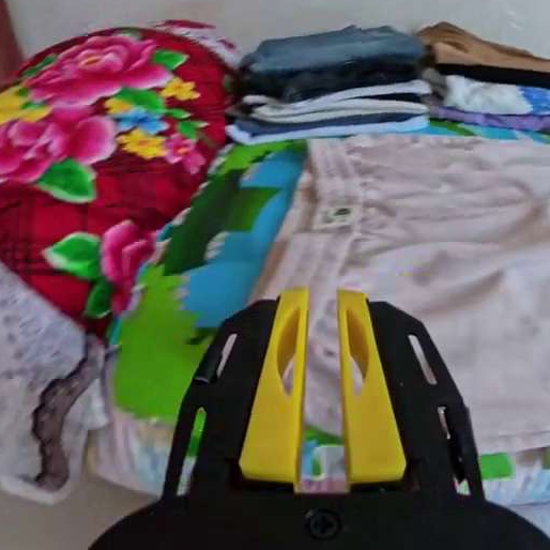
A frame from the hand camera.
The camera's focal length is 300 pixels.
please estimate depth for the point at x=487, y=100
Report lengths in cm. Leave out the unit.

48.4

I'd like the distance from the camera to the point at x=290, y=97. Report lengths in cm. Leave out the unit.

52.1

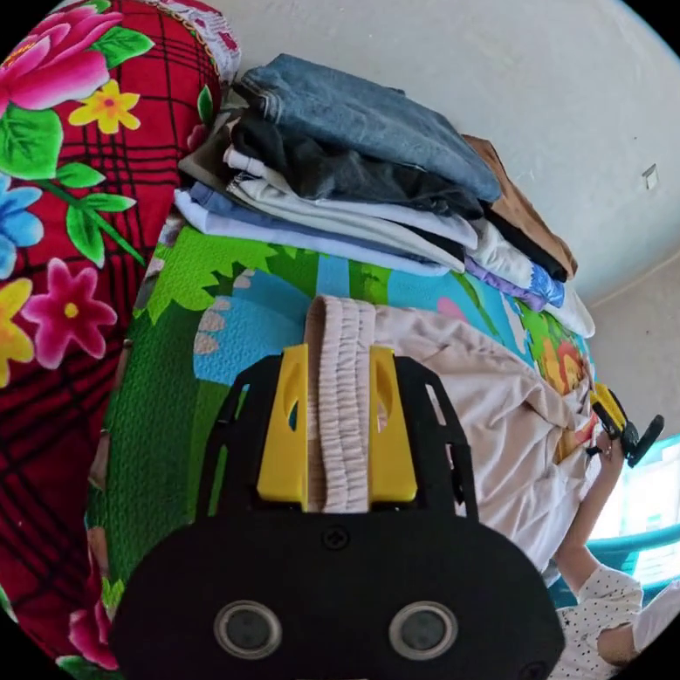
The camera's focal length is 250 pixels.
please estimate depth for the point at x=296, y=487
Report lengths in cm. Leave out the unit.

6.1

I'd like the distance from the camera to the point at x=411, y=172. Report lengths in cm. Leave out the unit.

24.4

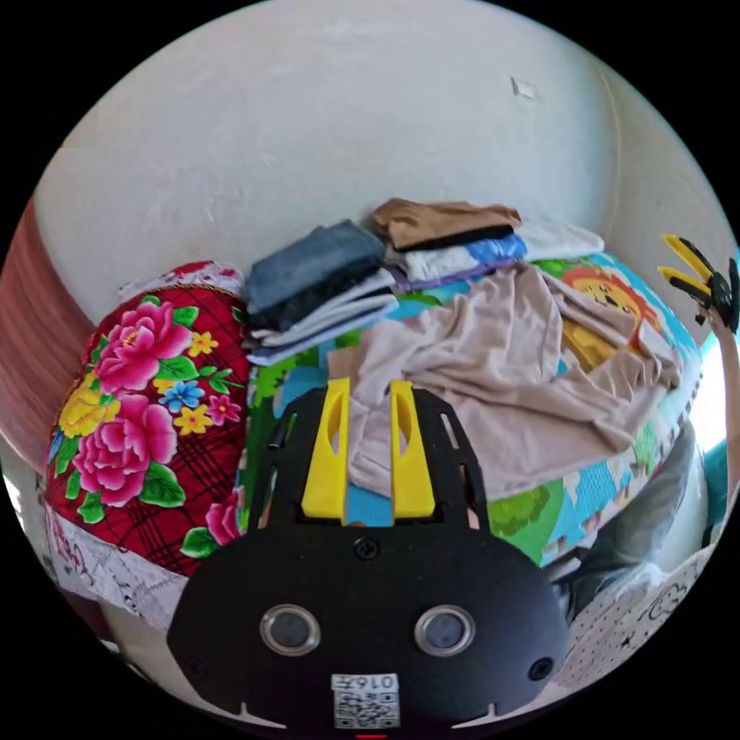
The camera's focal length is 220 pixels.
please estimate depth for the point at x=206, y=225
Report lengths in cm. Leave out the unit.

52.3

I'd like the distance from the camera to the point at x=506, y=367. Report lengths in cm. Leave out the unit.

37.2

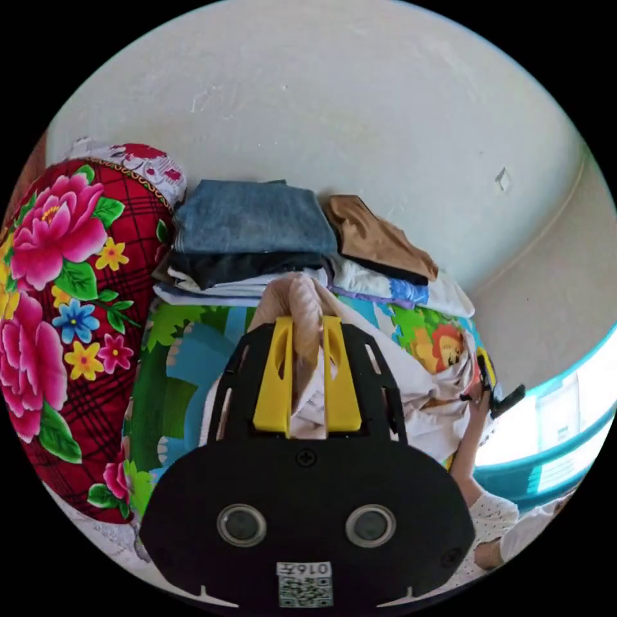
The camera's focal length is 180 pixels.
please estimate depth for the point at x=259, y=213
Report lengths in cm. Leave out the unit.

38.2

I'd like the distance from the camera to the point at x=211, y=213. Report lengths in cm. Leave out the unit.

34.5

